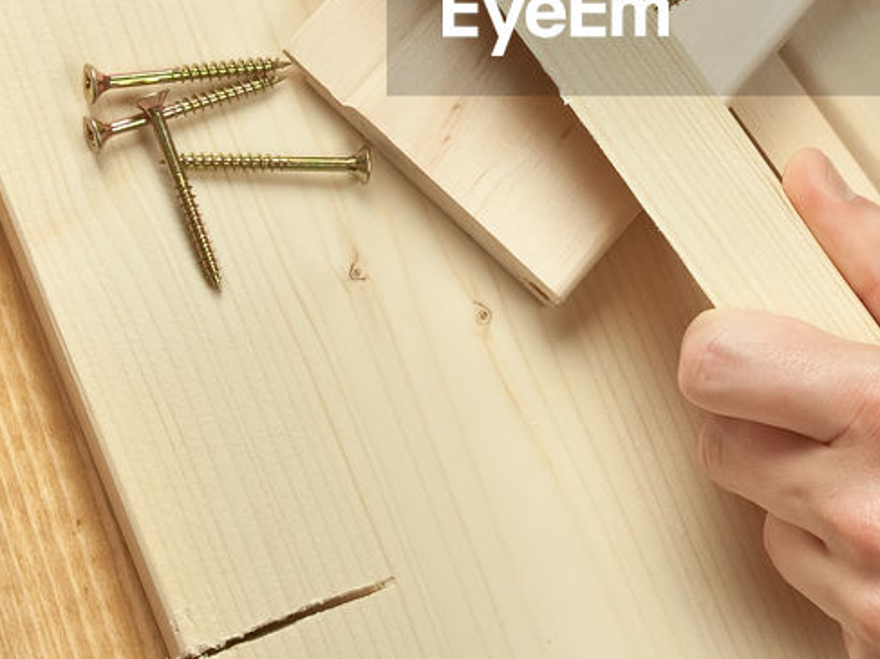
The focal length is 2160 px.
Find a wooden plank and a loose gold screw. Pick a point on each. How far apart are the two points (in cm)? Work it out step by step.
Wooden plank: at (331, 309), depth ≈ 46.9 cm
Loose gold screw: at (185, 192), depth ≈ 46.1 cm
Offset across the image ≈ 4.0 cm
Depth offset = 46.9 − 46.1 = 0.8 cm
Straight-line distance = √(offset across the image² + depth offset²) = √(4.0² + 0.8²) = 4.1 cm
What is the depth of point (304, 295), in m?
0.47
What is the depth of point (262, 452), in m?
0.46
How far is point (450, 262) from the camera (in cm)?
47.9
